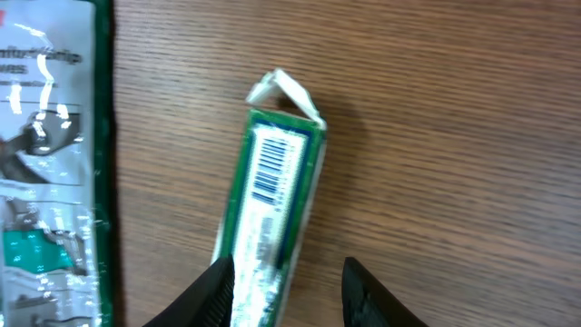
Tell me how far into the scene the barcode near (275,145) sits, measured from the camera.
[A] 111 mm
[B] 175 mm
A

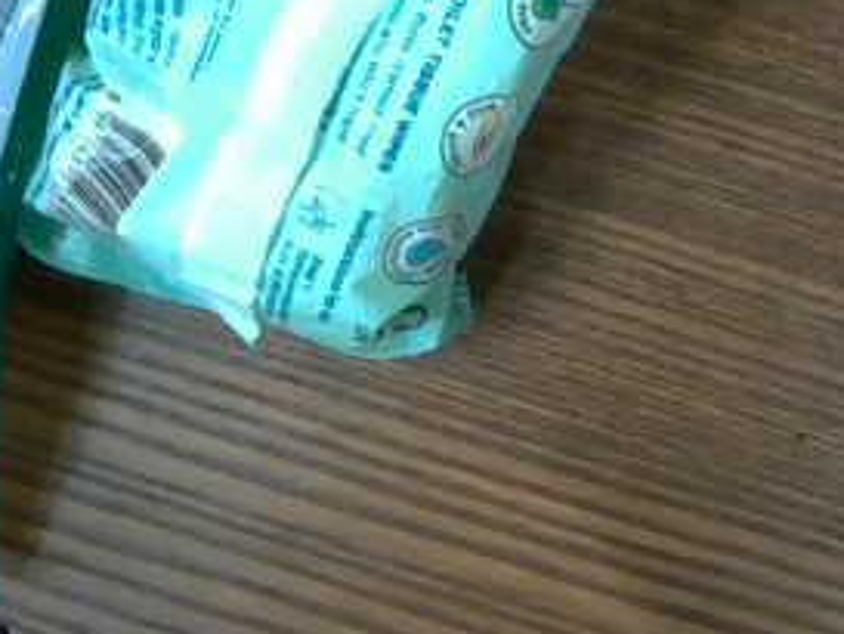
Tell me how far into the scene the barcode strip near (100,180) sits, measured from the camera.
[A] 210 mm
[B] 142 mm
B

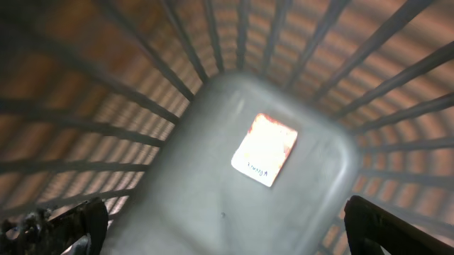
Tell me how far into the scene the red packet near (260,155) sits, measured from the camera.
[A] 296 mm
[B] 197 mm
A

